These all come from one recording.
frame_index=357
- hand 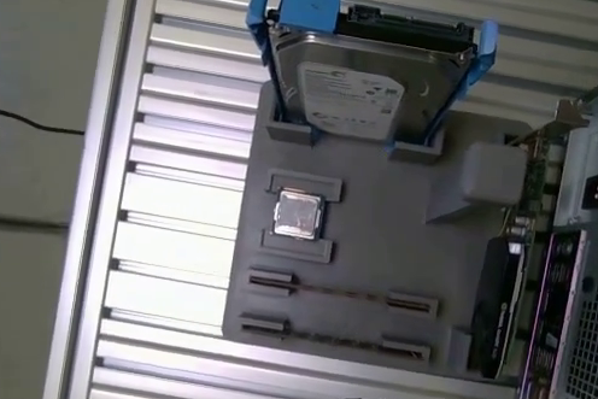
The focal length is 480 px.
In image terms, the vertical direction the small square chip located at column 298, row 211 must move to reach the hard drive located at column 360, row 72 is up.
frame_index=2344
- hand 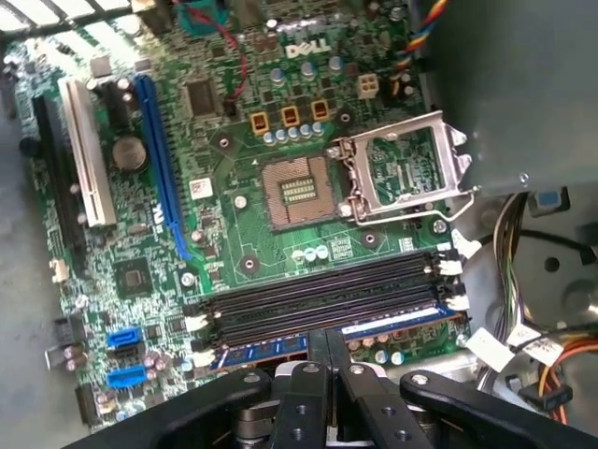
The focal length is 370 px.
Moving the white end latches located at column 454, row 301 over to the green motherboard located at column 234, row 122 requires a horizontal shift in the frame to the left.
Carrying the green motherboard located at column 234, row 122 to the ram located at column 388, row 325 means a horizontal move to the right in the frame.
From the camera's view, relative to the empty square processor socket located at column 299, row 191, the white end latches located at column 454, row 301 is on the right.
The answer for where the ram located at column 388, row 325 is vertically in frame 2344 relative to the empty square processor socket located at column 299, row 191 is down.
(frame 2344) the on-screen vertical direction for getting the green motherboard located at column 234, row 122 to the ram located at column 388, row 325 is down
